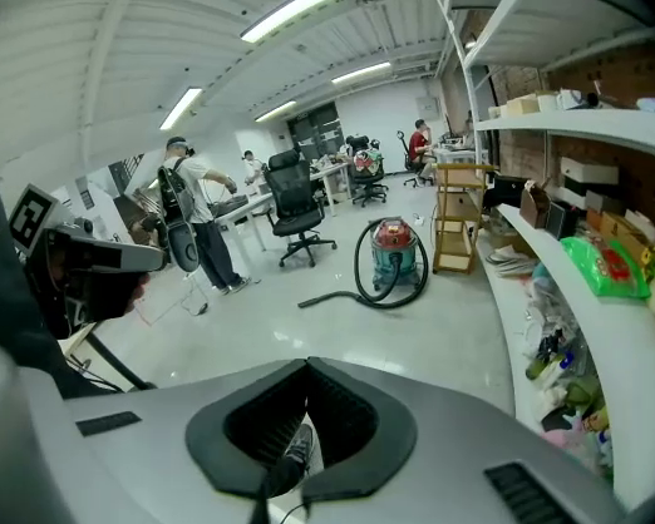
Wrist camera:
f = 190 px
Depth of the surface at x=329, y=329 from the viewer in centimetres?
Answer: It's about 124.1 cm away.
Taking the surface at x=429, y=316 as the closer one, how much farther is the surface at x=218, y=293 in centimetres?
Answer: Around 82.3 cm, I think.
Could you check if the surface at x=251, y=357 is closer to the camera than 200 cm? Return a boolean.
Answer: true
